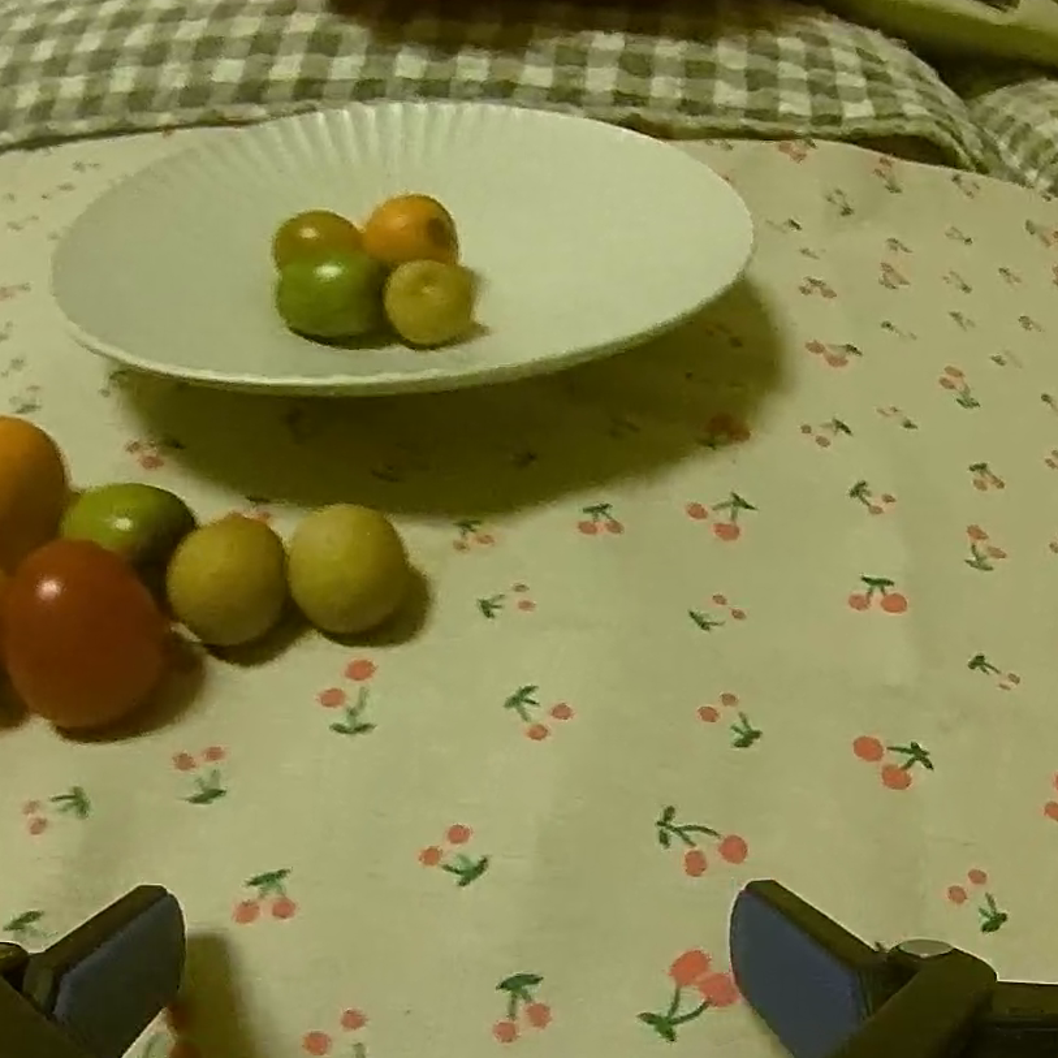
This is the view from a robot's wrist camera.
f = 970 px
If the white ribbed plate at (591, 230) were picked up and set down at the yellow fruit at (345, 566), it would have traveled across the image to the left.
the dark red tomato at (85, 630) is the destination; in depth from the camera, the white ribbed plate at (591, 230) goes closer
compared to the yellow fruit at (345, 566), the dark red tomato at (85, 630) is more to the left in this shot.
